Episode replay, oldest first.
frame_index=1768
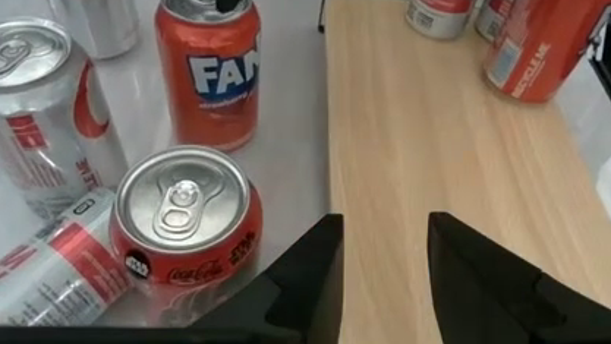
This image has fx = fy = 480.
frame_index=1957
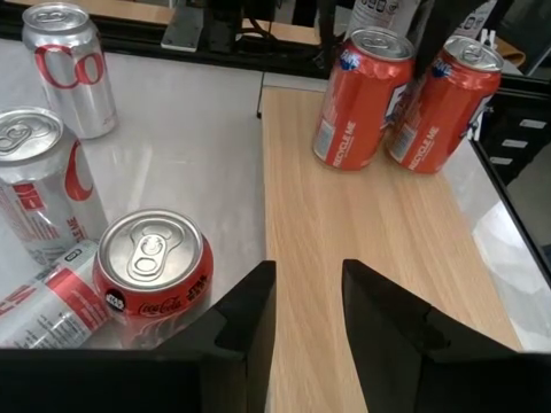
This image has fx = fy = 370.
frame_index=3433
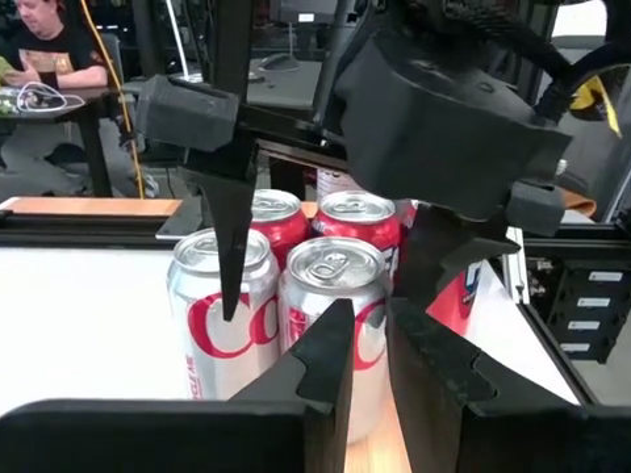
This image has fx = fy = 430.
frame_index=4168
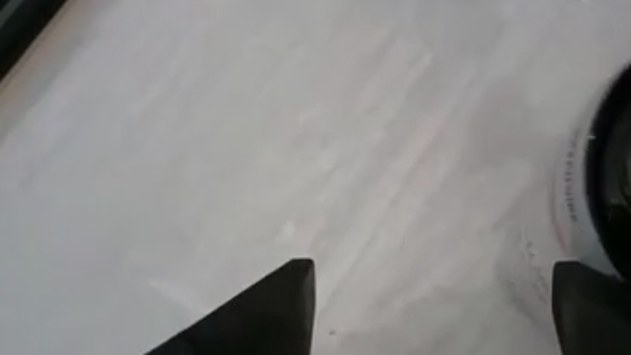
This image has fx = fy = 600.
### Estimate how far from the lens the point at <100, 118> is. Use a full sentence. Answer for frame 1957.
The camera is separated from the point at <100, 118> by 39.7 cm.

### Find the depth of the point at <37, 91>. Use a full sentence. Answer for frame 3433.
The point at <37, 91> is at a depth of 181.2 cm.

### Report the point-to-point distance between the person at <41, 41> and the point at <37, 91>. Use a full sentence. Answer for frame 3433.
The vector from the person at <41, 41> to the point at <37, 91> has a length of 49.4 cm.

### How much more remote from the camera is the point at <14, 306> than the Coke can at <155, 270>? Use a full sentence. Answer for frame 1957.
Compared with the Coke can at <155, 270>, the point at <14, 306> is farther from the lens by 3.6 cm.

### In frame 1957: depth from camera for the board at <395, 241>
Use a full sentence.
The board at <395, 241> is at a depth of 33.4 cm.

